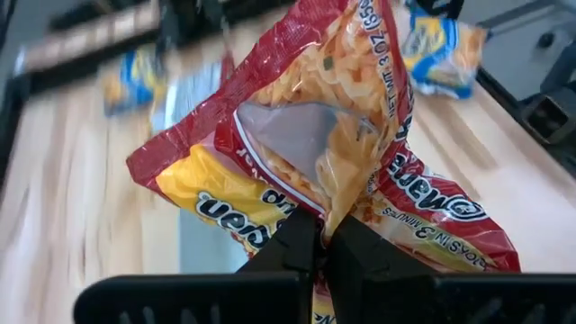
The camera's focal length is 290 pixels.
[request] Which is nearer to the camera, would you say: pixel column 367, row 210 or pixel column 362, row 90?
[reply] pixel column 362, row 90
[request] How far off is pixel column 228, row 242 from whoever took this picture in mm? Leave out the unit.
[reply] 357
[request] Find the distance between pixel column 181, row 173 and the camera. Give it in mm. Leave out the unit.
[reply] 107
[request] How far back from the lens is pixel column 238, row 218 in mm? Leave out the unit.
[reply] 105
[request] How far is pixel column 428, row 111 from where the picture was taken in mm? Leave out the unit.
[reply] 407
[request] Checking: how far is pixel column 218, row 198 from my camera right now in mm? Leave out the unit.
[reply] 103
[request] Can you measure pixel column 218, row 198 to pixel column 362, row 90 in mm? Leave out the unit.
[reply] 61
